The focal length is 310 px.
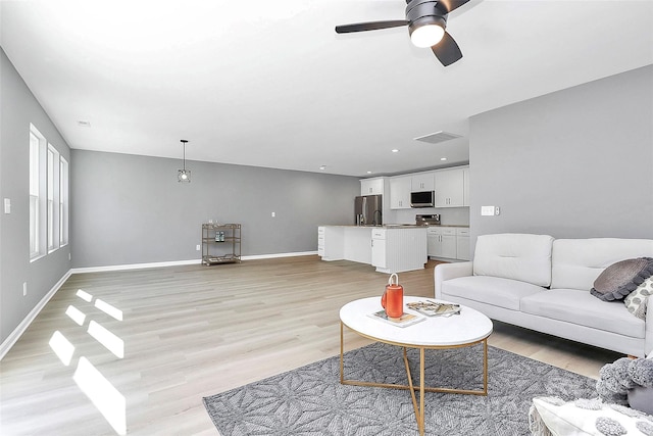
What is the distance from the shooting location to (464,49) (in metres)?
2.45

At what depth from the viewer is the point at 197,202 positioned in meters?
7.11

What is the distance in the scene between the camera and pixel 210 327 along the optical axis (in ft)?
10.1

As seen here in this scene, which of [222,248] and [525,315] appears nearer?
[525,315]

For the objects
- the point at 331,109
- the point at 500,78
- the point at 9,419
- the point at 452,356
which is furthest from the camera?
the point at 331,109

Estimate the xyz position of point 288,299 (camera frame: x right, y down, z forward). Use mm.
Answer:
(-503, 1072, 4090)

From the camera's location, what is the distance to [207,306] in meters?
3.76

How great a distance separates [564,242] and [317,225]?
6.54 m

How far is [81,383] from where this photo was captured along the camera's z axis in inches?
81.3

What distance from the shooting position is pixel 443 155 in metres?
6.44

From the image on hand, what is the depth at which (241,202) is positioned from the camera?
7.70 m

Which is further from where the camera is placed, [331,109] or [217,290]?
[217,290]

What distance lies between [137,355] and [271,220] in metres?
5.80

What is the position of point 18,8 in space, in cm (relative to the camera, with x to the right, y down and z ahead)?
(-193, -131, 195)

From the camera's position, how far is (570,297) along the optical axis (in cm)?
244

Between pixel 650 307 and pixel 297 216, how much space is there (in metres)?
7.25

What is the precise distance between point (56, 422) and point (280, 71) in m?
2.85

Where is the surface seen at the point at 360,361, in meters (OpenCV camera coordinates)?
(0.26, 1.08, 2.34)

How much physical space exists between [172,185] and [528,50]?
6.63 m

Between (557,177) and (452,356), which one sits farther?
(557,177)

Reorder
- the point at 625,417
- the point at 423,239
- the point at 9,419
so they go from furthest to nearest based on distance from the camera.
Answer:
1. the point at 423,239
2. the point at 9,419
3. the point at 625,417

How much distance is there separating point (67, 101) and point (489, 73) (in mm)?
4444

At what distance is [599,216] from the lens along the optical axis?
2.94 meters
